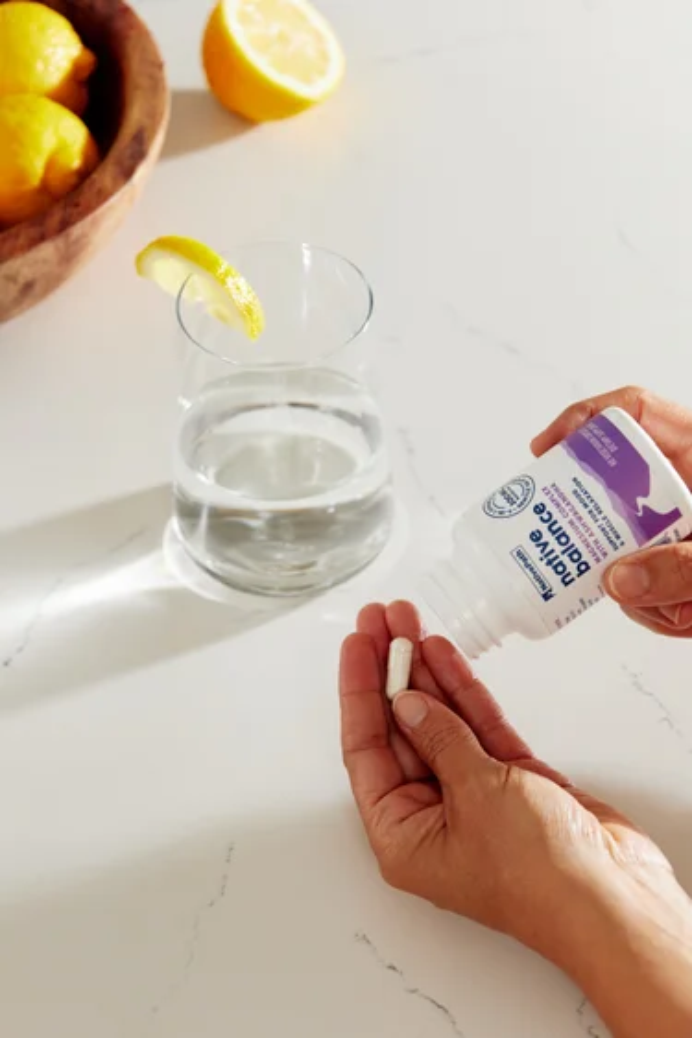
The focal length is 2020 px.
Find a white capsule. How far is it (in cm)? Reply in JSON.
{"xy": [399, 666], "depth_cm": 67.5}
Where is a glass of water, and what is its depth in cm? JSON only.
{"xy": [281, 430], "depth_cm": 73.4}
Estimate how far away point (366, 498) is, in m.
0.72
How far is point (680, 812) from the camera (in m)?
0.67
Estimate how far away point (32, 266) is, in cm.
74.6
